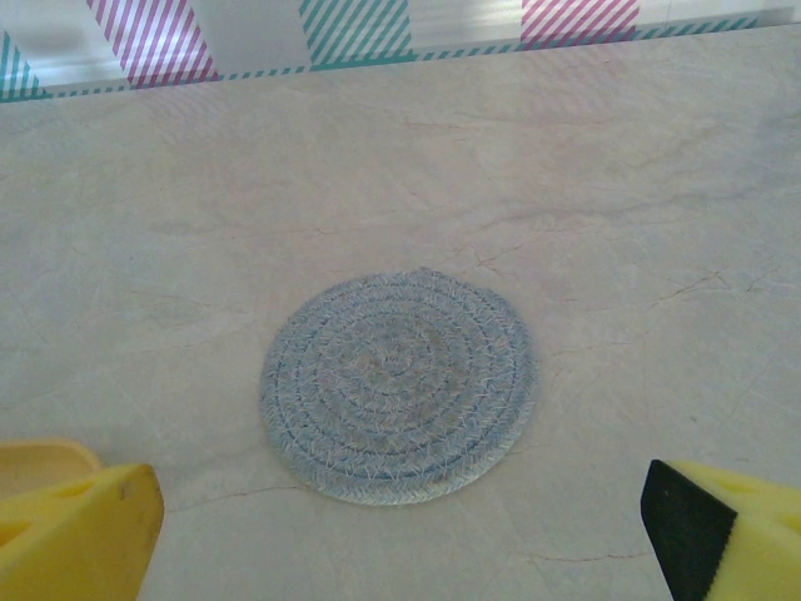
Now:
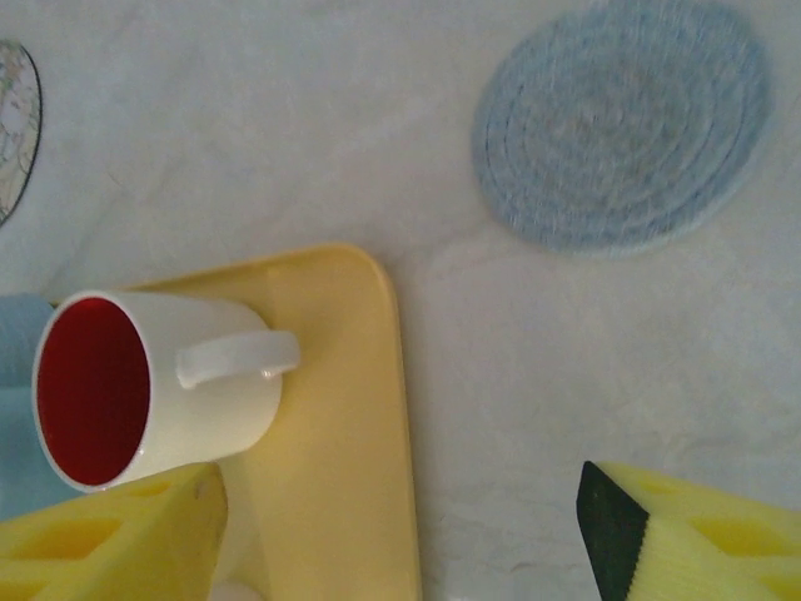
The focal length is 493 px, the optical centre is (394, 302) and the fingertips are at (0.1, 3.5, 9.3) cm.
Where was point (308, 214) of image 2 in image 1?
[53, 408]
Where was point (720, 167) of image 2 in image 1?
[494, 422]
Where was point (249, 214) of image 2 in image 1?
out of view
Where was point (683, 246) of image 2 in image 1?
[459, 500]
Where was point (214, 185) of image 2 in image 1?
out of view
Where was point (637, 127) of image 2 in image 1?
[424, 373]
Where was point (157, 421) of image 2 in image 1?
out of view
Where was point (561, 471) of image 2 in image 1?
out of view
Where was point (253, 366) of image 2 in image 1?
out of view
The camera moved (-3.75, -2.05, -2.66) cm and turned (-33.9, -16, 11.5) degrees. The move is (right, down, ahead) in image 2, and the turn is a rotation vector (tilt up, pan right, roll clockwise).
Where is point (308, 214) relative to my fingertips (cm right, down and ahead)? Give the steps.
In image 1: (53, 408)
Lens distortion: small
With the camera's turn undone = (53, 408) rotated by (33.9, 16, -11.5) degrees = (221, 159)
Disparity in x = 221 - 308 = -87 px
Pixels from centre = 221 - 394 = -173 px
Depth = (focal length * move right - pixels from centre * move ahead) / disparity = (493 * (-3.75) - (-173) * (-2.66)) / (-87) = (-1848.75 - 460.18) / (-87) = -2308.93 / (-87) = 26.5 cm
Right of the camera = (x - centre x) * depth / focal length = (308 - 394) * 26.5 / 493 = -4.6 cm
Down from the camera = (y - centre y) * depth / focal length = (214 - 302) * 26.5 / 493 = -4.7 cm
Offset = (right, down, depth) - fingertips = (-4.6, -4.7, 26.5) - (0.1, 3.5, 9.3) = (-4.7, -8.2, 17.2) cm
If I closed now, would that point be between the fingertips? no
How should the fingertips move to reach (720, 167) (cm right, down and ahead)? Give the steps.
In image 1: (494, 422)
Lens distortion: small
With the camera's turn undone = (494, 422) rotated by (33.9, 16, -11.5) degrees = (657, 73)
Disparity in y = 73 - 167 = -94 px
Pixels from centre = 73 - 302 = -229 px
Depth = (focal length * move down - pixels from centre * move ahead) / disparity = (493 * (-2.05) - (-229) * (-2.66)) / (-94) = (-1010.65 - 609.14) / (-94) = -1619.79 / (-94) = 17.2 cm
Right of the camera ~ 11.5 cm
Down from the camera ~ -4.8 cm
Offset = (right, down, depth) - fingertips = (11.5, -4.8, 17.2) - (0.1, 3.5, 9.3) = (11.4, -8.3, 7.9) cm
If I closed now, would that point be between the fingertips? no
